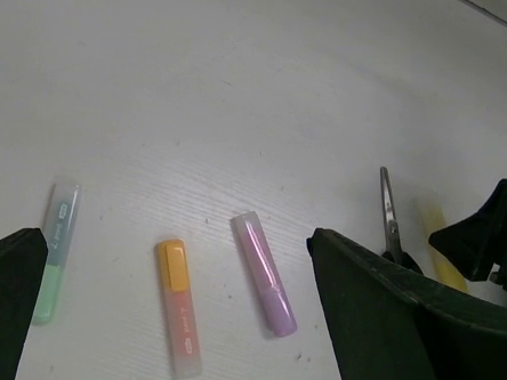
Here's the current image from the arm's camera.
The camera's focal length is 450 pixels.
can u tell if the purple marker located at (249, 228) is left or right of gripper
right
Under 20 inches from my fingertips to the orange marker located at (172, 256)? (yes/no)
Yes.
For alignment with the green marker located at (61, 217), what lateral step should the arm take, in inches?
left: 4.2
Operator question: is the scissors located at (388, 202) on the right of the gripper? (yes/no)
Yes.
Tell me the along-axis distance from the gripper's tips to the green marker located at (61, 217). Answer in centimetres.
13.6
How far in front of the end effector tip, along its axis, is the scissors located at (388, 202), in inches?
8.4
